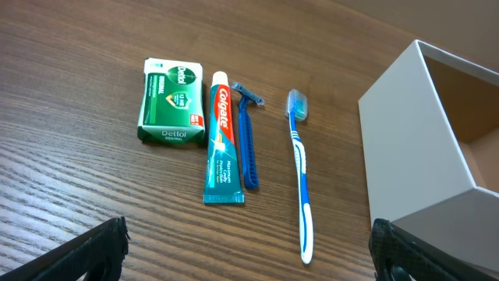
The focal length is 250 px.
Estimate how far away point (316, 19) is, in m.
0.461
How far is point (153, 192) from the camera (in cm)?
20.3
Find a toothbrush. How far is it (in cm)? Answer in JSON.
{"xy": [297, 106], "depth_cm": 29.3}
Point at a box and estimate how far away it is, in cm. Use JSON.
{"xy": [429, 105], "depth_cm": 21.6}
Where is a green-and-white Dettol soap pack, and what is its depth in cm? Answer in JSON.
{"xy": [170, 117], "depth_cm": 21.6}
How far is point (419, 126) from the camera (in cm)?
21.9
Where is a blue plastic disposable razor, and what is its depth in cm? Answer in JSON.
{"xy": [250, 176], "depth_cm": 22.9}
